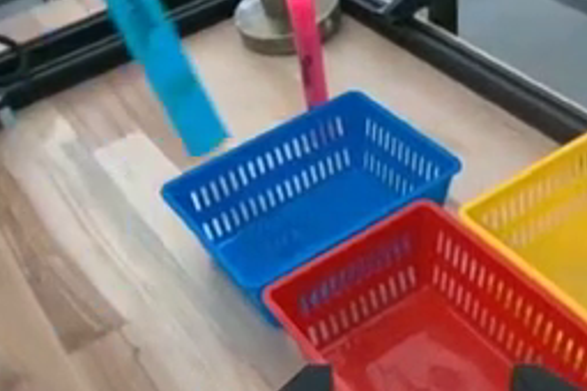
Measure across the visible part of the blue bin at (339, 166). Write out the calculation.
Physical span ~ 15.1 cm
Edges: (214, 256), (404, 123)
Span in pixels = sqrt((404 - 214)**2 + (256 - 123)**2) = 232 px
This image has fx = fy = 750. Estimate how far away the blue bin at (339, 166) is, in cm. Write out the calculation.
Depth = focal length * physical span / span in pixels = 750 * 15.1 / 232 = 48.8 cm
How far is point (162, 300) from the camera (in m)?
0.473
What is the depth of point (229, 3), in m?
0.711
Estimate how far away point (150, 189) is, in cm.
54.9
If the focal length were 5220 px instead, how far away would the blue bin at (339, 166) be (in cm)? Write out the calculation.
Depth = focal length * physical span / span in pixels = 5220 * 15.1 / 232 = 339.8 cm
